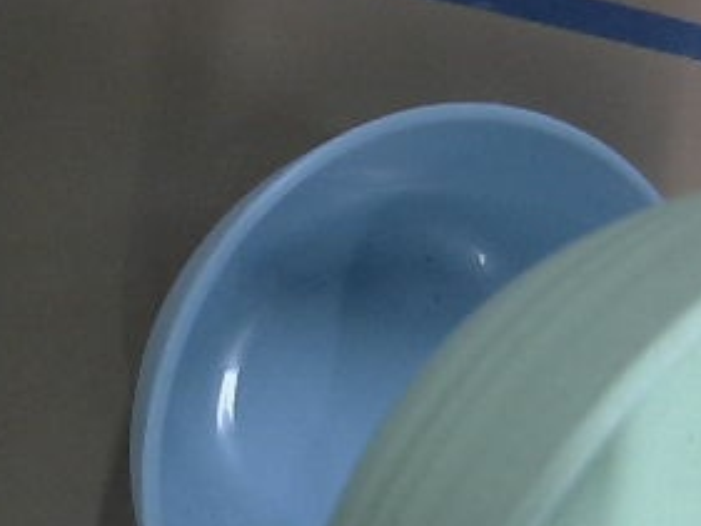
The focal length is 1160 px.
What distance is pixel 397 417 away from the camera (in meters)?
0.140

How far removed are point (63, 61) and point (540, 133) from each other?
0.329 feet

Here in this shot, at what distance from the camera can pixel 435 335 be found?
0.277 m

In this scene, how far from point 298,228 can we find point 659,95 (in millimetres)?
124

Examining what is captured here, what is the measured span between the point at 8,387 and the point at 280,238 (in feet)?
0.218

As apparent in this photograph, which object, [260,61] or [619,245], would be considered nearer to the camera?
[619,245]

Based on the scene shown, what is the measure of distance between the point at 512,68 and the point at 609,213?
0.193 feet

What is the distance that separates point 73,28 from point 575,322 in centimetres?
15.5

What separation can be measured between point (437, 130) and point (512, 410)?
0.117m

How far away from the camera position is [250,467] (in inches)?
10.31

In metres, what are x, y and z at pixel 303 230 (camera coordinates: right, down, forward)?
(-0.010, -0.007, 0.250)

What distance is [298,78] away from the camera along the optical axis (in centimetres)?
26.9

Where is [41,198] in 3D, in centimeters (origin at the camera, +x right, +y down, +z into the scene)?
(-6.6, -1.4, 24.2)

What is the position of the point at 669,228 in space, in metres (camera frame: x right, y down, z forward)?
(0.035, -0.004, 0.135)

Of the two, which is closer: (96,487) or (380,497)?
(380,497)

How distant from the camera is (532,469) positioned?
0.366 ft

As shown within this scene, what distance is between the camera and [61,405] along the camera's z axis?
0.810ft

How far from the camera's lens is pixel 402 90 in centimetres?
28.3

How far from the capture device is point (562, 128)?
240mm

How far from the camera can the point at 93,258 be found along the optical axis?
0.814 ft
